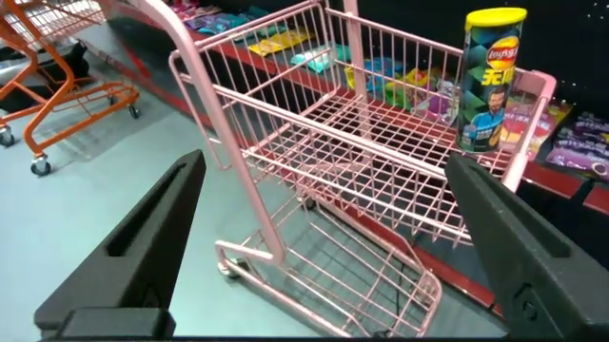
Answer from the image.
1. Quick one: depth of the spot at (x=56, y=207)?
1333 millimeters.
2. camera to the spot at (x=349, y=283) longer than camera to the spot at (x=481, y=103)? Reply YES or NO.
YES.
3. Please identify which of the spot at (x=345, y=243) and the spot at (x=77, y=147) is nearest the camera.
The spot at (x=345, y=243).
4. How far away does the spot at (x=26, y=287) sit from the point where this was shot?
1079 millimeters.
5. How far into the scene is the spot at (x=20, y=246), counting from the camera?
1202 millimeters.
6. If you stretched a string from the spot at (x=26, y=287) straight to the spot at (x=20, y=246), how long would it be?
216 millimeters.
